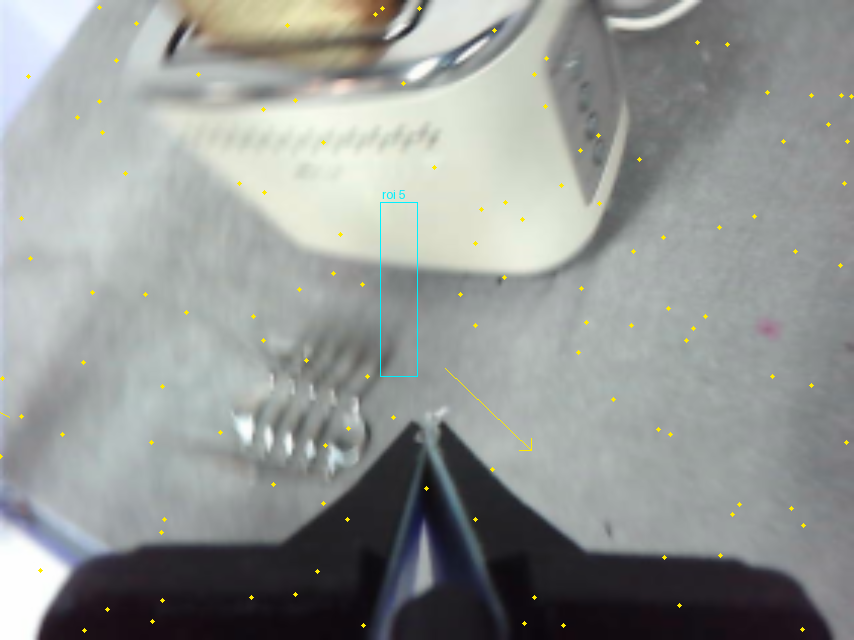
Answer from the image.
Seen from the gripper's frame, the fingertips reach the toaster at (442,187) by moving 0.1 in right, 1.0 in up and 7.4 in forward.
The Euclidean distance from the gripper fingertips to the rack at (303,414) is 11.7 in.
